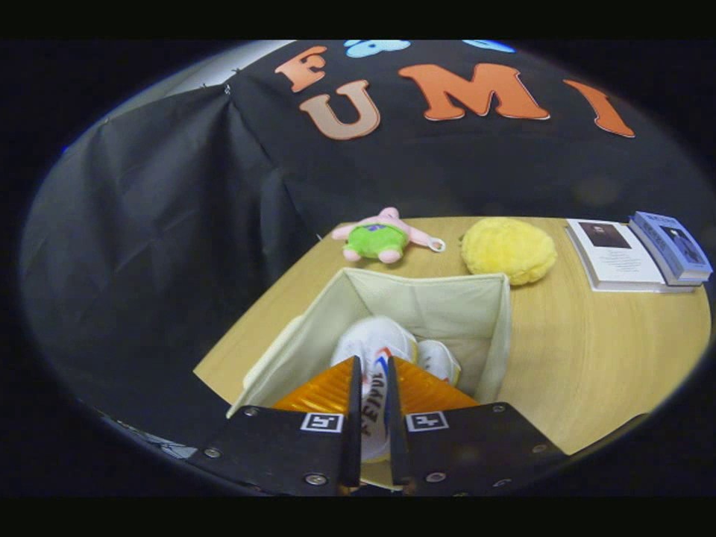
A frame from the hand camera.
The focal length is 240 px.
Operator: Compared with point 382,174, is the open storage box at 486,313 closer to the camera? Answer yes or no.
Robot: yes
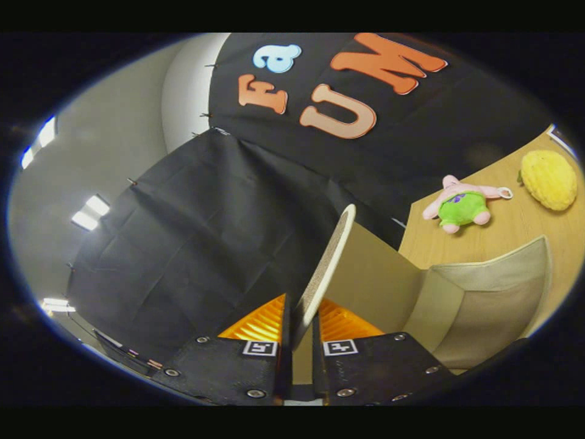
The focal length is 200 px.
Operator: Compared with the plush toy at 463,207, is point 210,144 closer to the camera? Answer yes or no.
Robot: no
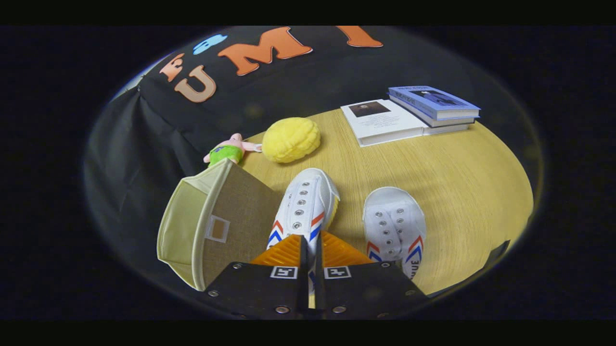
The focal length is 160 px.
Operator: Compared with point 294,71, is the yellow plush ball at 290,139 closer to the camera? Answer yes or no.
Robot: yes
